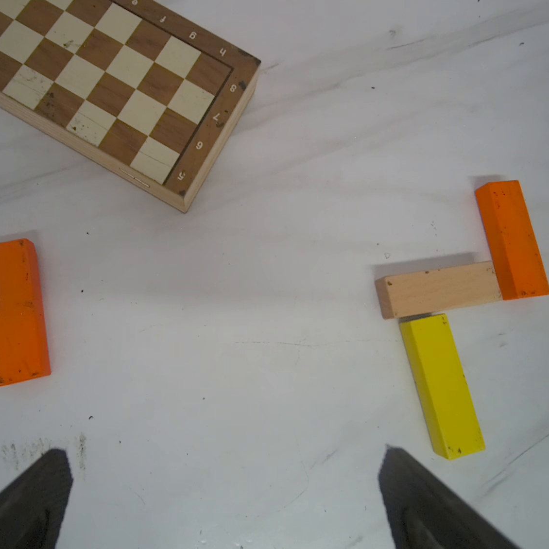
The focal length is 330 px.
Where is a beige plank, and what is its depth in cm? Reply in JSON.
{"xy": [437, 290], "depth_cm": 24.2}
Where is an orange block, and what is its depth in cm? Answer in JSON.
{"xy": [12, 272], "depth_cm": 21.9}
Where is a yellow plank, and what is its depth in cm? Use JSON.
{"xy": [453, 423], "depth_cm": 22.4}
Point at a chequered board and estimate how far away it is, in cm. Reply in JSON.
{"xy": [74, 57], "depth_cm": 23.5}
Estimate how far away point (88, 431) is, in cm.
21.8
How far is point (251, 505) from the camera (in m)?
0.218
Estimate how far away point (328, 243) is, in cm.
25.7
